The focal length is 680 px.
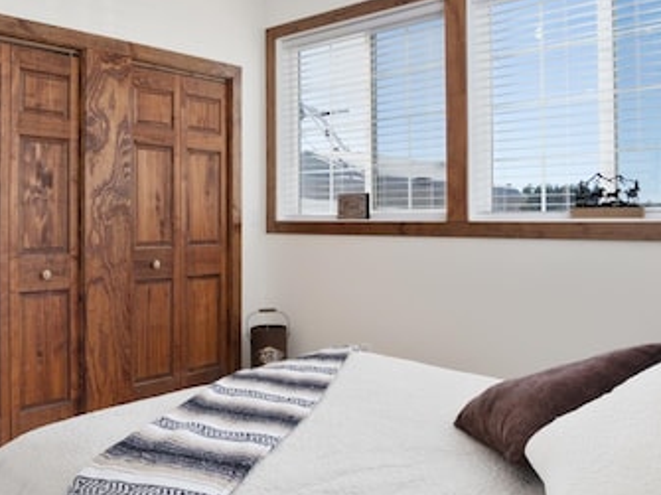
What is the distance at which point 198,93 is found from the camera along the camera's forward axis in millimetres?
3980

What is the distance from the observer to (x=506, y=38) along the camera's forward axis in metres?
3.49

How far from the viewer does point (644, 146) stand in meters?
3.15

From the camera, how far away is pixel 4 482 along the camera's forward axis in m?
1.37

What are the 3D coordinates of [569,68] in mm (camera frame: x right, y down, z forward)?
(1097, -844, 3327)

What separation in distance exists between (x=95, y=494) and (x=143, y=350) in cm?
257

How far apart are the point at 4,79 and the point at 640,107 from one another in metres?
2.89

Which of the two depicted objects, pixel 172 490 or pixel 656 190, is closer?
pixel 172 490

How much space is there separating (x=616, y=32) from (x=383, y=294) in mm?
1679

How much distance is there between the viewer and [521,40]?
3443 millimetres

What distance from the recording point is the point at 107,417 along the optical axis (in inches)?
63.6

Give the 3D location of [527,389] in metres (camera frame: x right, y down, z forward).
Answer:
(0.42, 0.31, 1.57)

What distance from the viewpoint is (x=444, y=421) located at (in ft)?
5.66

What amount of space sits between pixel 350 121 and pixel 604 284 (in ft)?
5.66

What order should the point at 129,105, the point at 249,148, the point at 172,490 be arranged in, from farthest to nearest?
1. the point at 249,148
2. the point at 129,105
3. the point at 172,490

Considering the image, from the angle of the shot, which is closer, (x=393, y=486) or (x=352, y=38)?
(x=393, y=486)

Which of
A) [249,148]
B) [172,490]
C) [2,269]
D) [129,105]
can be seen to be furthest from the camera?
[249,148]

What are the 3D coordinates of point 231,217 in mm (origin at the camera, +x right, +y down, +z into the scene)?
(-626, -186, 4180)

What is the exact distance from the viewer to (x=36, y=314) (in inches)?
125

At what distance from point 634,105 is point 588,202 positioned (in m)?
0.46

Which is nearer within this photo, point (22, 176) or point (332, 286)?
point (22, 176)

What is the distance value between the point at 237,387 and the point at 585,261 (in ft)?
6.12

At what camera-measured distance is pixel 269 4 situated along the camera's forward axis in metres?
4.30
